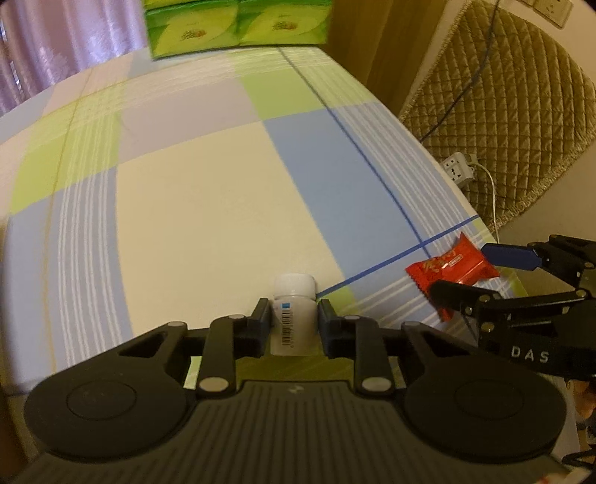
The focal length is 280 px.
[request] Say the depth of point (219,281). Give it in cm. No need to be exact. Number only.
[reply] 17
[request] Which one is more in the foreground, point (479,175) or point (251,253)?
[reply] point (251,253)
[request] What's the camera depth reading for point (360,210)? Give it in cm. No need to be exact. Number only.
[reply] 22
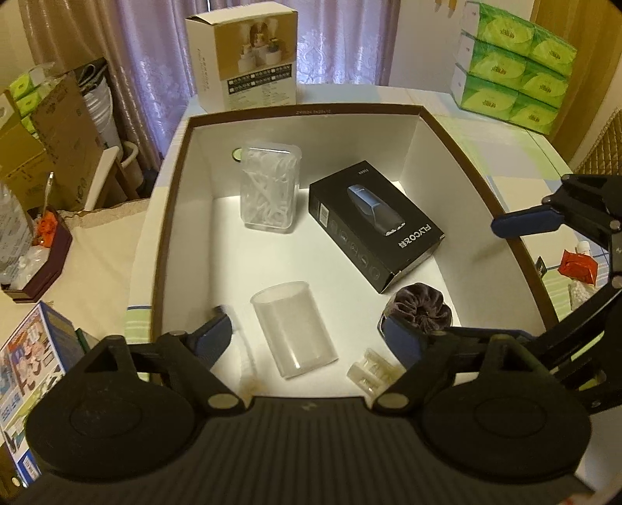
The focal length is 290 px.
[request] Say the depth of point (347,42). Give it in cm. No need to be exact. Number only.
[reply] 110
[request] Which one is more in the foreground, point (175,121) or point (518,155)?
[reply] point (518,155)
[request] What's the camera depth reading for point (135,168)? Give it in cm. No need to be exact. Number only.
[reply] 126
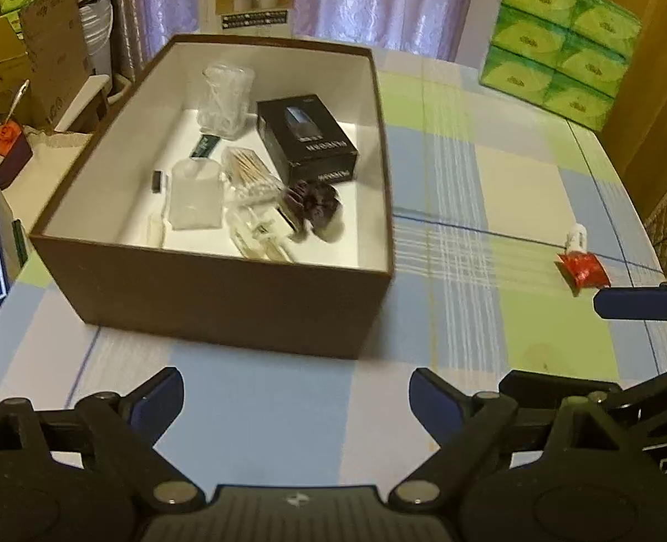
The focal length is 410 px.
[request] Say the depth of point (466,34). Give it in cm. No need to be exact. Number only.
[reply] 132
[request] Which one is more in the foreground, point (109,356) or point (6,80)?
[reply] point (109,356)
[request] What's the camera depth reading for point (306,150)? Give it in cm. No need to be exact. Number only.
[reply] 42
